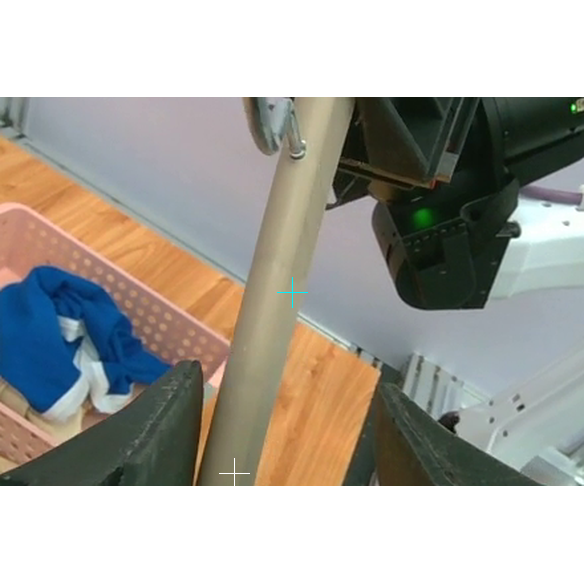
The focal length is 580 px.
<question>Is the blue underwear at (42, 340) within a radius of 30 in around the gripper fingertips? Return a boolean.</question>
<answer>True</answer>
